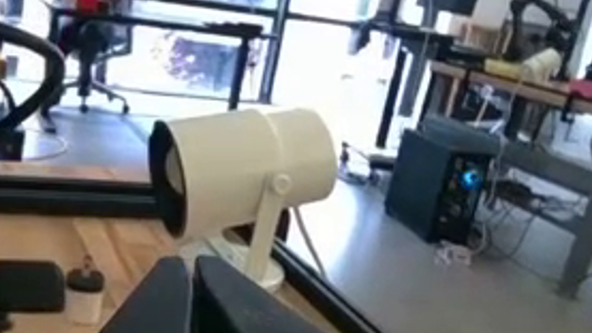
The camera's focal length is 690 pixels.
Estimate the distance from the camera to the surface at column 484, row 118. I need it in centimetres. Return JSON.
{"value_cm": 406}
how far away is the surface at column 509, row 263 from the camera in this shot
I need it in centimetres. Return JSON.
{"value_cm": 363}
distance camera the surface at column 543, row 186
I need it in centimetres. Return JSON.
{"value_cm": 373}
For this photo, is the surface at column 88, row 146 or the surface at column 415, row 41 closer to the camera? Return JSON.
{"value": "surface at column 88, row 146"}
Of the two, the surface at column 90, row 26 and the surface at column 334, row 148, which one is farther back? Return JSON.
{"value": "surface at column 90, row 26"}
